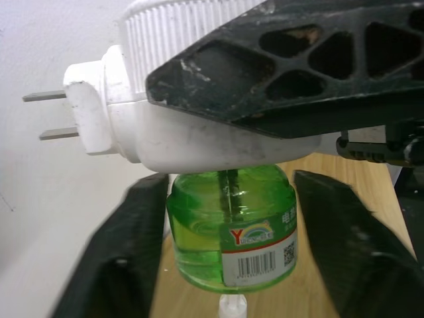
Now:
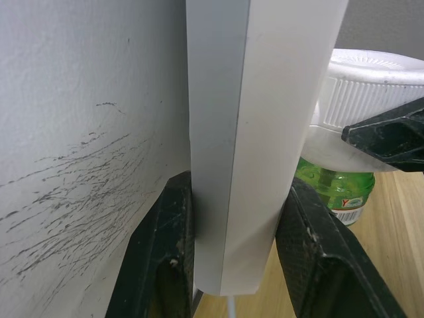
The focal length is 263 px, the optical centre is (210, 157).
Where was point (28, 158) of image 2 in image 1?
out of view
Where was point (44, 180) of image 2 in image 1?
out of view
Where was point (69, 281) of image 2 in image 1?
out of view
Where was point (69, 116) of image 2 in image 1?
out of view
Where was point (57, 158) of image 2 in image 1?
out of view
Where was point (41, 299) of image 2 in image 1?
out of view
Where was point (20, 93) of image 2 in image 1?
out of view
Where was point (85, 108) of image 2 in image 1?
out of view
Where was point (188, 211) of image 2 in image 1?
on the gripper
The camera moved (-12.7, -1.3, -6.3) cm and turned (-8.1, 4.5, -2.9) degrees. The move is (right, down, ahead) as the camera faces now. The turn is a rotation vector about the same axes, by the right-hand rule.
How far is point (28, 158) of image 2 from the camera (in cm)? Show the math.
Match in image 1: out of view, so can't triangulate
Depth by eye ≈ 6.2 cm
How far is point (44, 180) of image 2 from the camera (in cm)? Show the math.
Match in image 1: out of view, so can't triangulate
Depth by eye ≈ 6.8 cm
